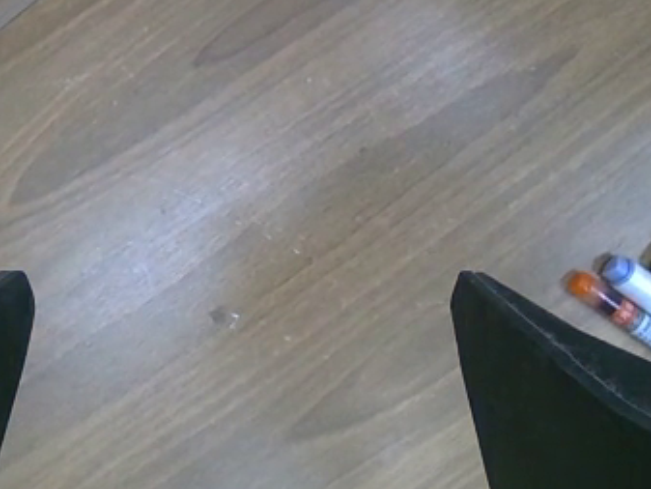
point (236, 362) depth from viewpoint: 31.1 centimetres
sensor-to-point (597, 24) distance: 30.4 centimetres
depth to point (163, 229): 30.7 centimetres
point (78, 445) depth: 31.3 centimetres
depth to point (327, 24): 30.2 centimetres
